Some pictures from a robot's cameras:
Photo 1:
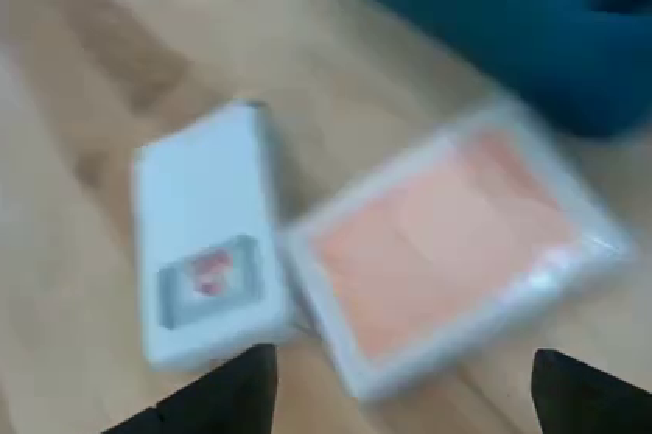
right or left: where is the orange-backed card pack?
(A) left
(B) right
(B) right
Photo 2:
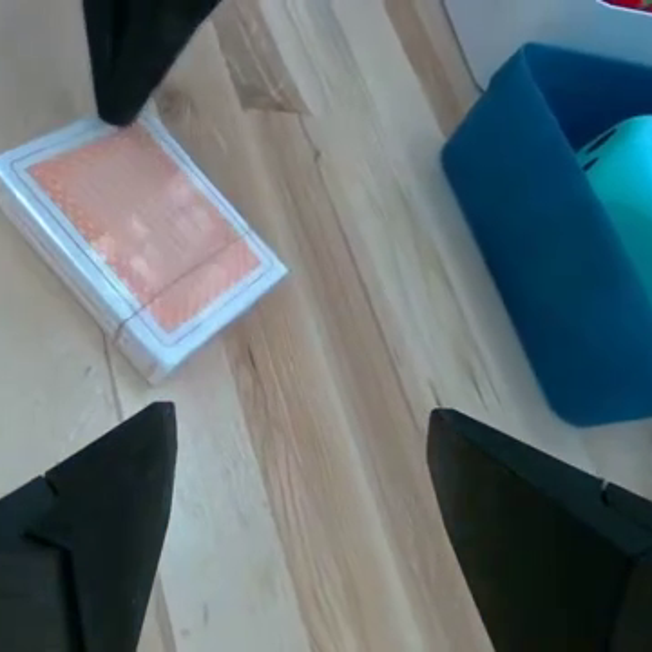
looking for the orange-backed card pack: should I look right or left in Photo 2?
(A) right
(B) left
(B) left
